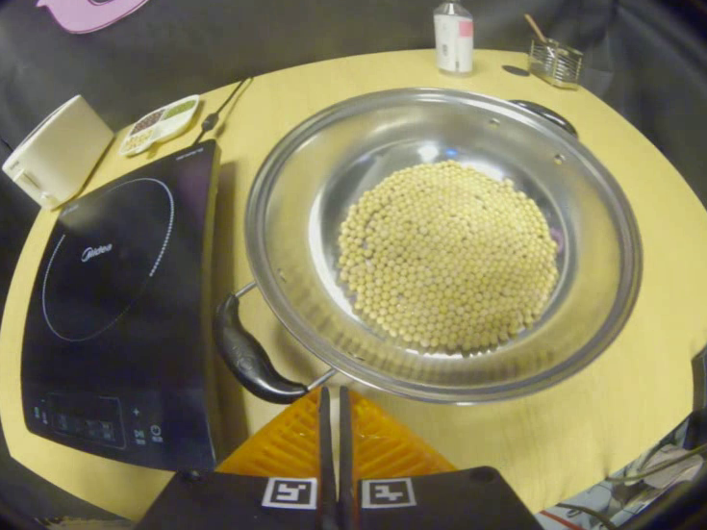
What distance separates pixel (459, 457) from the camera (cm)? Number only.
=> 16.4
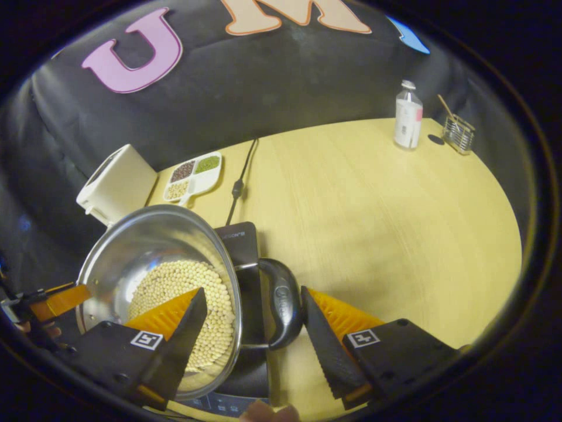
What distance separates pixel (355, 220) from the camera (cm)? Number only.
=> 27.6
